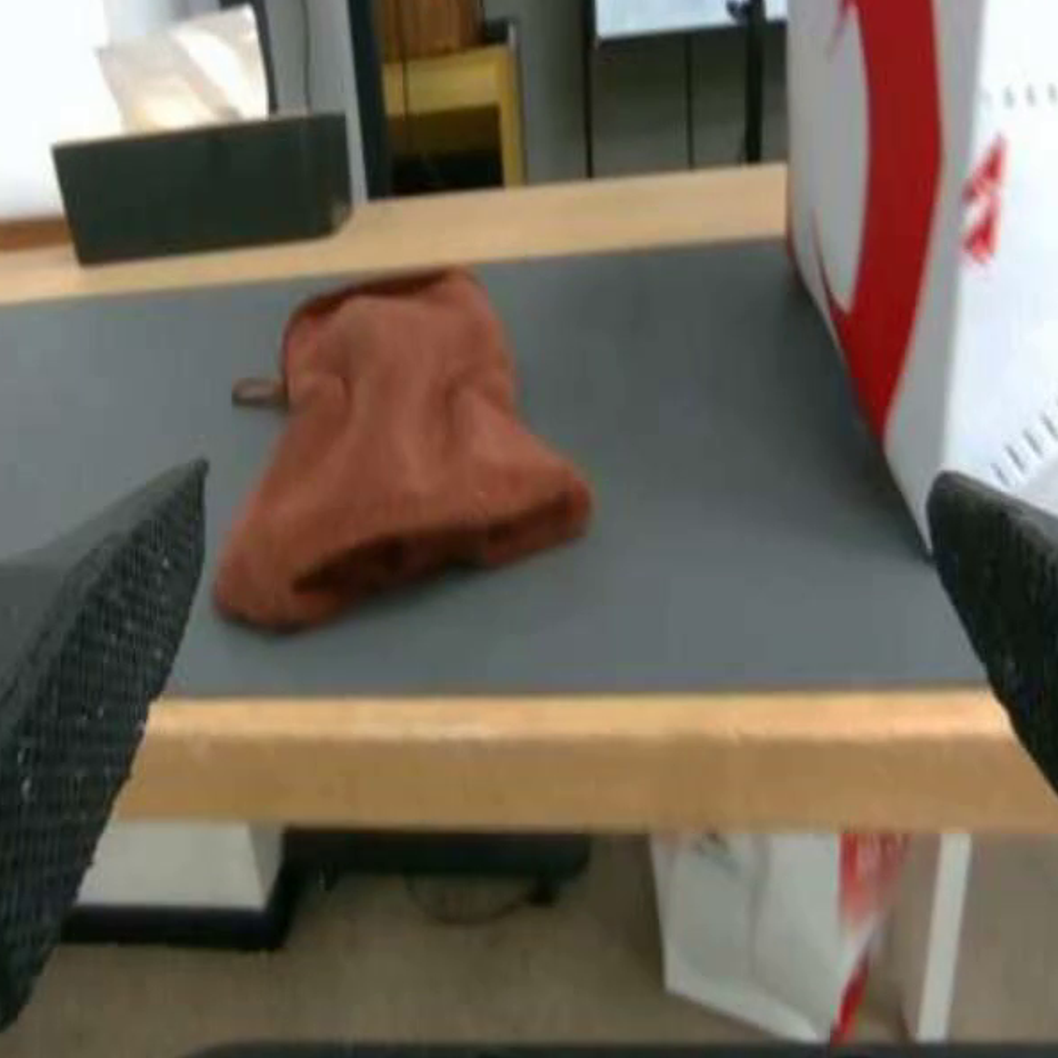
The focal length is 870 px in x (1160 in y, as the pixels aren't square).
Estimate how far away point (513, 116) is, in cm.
264.2
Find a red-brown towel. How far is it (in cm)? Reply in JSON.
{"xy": [408, 472], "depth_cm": 26.3}
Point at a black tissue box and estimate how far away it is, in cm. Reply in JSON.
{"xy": [212, 187], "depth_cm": 76.2}
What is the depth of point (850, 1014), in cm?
102.7
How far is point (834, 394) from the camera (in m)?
0.37
